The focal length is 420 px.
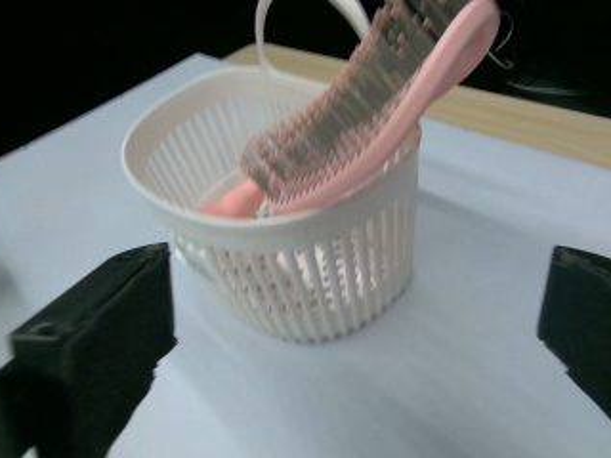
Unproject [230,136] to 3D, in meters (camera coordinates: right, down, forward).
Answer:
(-0.052, -0.065, 0.291)

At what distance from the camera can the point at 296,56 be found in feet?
1.760

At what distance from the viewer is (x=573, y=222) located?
254 mm

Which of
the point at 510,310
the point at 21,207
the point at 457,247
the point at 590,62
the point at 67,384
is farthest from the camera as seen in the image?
the point at 590,62

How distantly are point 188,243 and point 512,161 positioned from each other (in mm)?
242

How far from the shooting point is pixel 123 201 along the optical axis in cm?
36.6

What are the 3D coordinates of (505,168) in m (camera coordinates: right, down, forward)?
(0.146, -0.044, 0.299)

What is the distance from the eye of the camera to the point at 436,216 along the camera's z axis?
28.0cm

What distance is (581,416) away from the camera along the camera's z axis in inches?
7.12

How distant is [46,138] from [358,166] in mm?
472

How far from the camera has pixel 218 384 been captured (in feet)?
0.746

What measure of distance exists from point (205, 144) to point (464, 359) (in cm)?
20.6

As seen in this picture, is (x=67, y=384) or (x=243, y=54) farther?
(x=243, y=54)

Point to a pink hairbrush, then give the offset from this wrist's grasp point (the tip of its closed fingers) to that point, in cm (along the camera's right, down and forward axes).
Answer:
(359, 123), offset (0.9, -4.6, 4.0)

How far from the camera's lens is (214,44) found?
1163mm

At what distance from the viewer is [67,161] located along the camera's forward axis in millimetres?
437

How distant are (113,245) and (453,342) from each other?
0.258m

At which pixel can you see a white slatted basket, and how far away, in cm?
[293,258], 17.5 cm

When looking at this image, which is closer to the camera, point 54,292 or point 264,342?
point 264,342
